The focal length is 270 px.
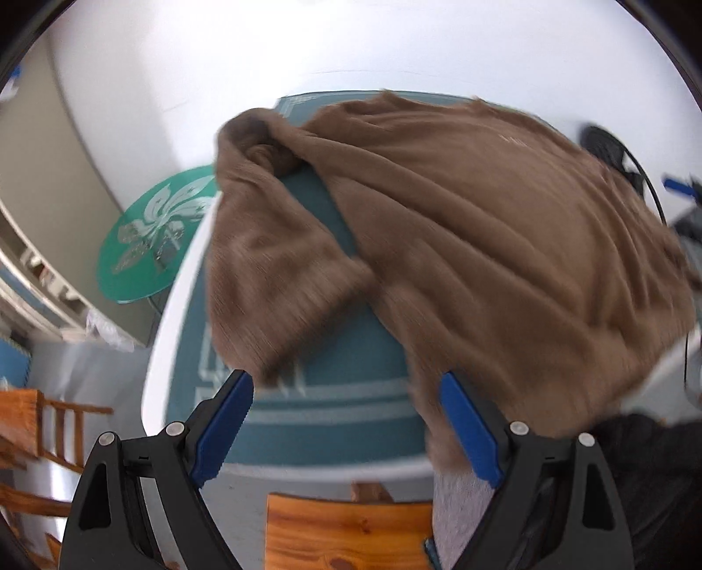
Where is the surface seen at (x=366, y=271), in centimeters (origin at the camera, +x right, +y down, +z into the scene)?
(1.2, -1.5, 17.1)

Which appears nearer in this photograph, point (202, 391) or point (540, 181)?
point (202, 391)

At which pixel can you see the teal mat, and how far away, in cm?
(333, 420), 13.9 cm

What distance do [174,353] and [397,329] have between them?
161 mm

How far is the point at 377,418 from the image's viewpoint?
138 mm

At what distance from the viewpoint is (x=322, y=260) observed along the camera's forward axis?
0.175 m

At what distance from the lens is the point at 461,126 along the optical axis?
32.2 centimetres

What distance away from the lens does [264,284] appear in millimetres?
163

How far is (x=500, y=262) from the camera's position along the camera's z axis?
0.585ft

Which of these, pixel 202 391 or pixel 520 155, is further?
pixel 520 155

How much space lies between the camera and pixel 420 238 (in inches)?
7.23

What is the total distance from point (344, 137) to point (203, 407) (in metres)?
0.295

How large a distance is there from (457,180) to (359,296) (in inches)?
6.67

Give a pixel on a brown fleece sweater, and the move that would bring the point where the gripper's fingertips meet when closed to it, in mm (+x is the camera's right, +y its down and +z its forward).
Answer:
[495,236], offset (116, -81, 53)

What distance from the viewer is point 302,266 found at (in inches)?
6.74

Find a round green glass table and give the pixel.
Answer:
(153, 236)

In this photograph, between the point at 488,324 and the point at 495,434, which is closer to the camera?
the point at 495,434

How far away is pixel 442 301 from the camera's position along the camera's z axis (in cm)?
16.0

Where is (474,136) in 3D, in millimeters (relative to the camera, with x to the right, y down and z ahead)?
(182, -228, 306)

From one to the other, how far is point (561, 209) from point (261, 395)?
0.343 metres
